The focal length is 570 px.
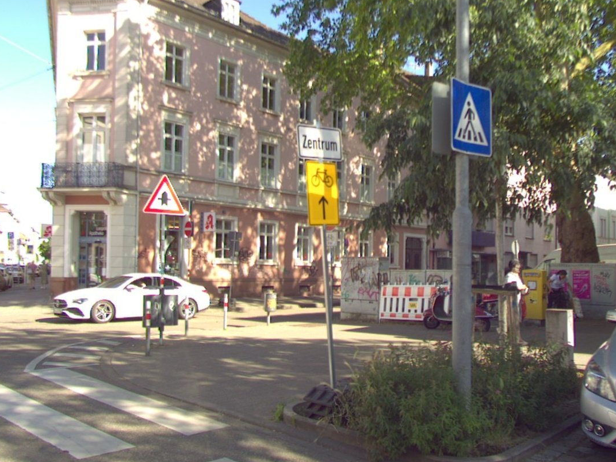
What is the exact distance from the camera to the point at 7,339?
8583mm

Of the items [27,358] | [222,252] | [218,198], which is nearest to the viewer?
[27,358]

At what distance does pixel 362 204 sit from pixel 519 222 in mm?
25146

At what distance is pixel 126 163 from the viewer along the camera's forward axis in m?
22.7

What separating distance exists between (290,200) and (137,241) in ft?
28.4

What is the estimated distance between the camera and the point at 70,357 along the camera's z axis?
10.3m

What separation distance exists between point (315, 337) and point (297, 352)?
280 centimetres

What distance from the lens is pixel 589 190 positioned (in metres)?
7.01

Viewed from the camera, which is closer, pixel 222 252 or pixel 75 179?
pixel 75 179

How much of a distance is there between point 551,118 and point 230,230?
20.6 metres

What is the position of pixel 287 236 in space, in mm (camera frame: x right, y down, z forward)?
(-1020, 254, 28604)

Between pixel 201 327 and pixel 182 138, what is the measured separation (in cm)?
1043

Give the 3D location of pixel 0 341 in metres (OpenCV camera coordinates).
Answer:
(-4.55, 1.60, 8.58)

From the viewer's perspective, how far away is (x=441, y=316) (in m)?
13.5

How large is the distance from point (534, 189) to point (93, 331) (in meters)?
12.4

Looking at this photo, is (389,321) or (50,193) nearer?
(389,321)

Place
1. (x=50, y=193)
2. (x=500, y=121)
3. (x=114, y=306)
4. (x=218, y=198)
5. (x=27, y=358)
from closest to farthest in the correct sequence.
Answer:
(x=500, y=121), (x=27, y=358), (x=114, y=306), (x=50, y=193), (x=218, y=198)

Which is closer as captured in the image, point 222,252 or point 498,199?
point 498,199

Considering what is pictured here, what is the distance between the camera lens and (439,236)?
27.8ft

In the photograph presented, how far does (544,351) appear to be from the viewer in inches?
227

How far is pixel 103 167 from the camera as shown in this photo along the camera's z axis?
76.4ft

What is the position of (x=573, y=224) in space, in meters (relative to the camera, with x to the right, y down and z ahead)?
(3.81, -0.09, 8.12)

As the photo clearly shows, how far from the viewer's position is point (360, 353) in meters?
10.6
